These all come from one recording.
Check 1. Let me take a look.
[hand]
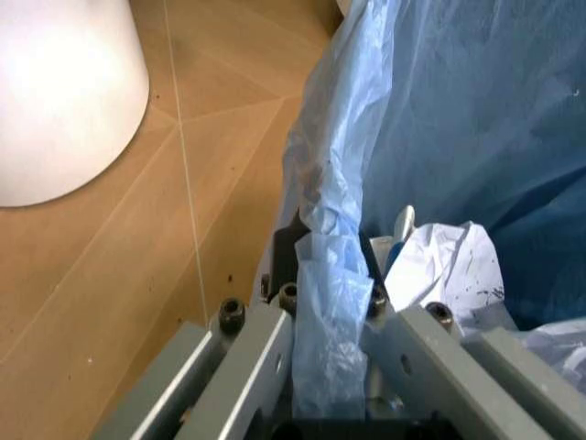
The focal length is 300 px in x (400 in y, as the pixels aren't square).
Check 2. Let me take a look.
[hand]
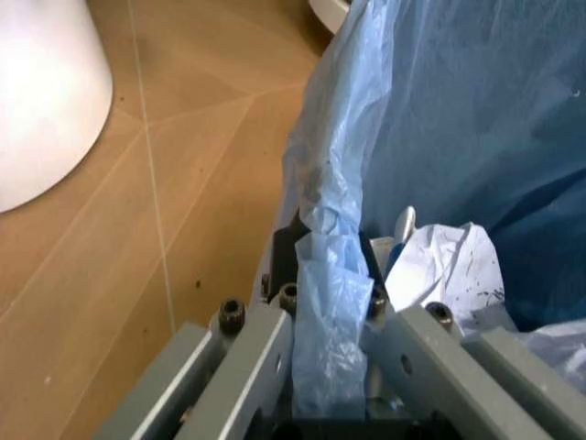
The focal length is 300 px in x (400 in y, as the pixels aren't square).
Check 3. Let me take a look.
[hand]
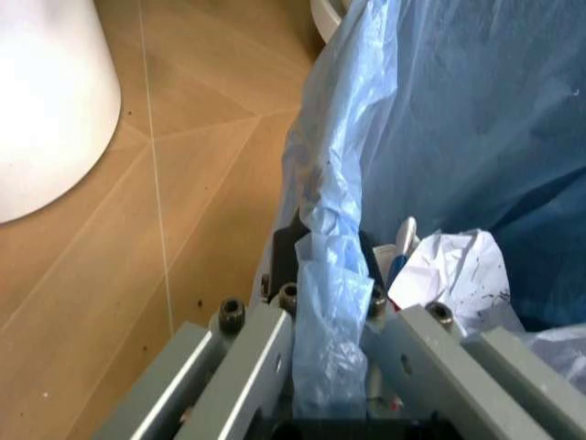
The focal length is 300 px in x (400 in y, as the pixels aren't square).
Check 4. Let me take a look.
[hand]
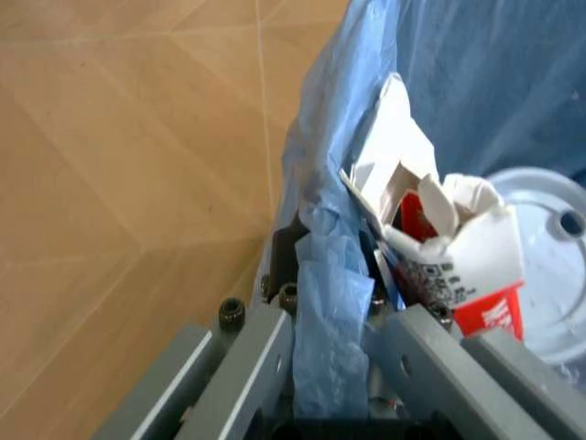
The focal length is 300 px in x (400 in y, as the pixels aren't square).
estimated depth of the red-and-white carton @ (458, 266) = 0.100 m
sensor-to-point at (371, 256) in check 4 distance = 0.113 m
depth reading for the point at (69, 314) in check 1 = 0.408 m
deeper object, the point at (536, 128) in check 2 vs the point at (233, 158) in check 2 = the point at (233, 158) in check 2
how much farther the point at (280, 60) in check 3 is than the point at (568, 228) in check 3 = 0.498 m
